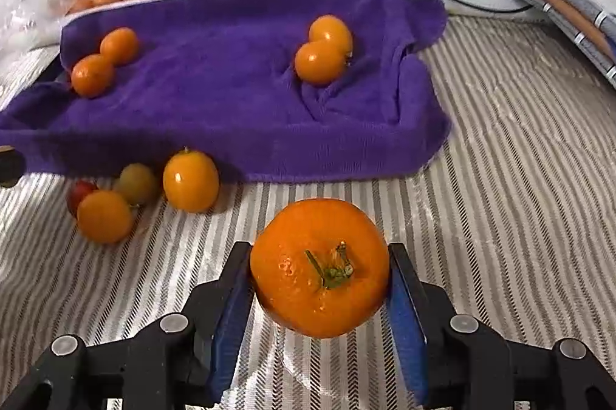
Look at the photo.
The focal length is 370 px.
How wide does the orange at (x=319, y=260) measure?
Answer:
approx. 3.9 cm
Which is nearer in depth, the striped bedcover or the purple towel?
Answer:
the striped bedcover
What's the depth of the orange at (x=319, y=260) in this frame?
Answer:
approx. 9.7 cm
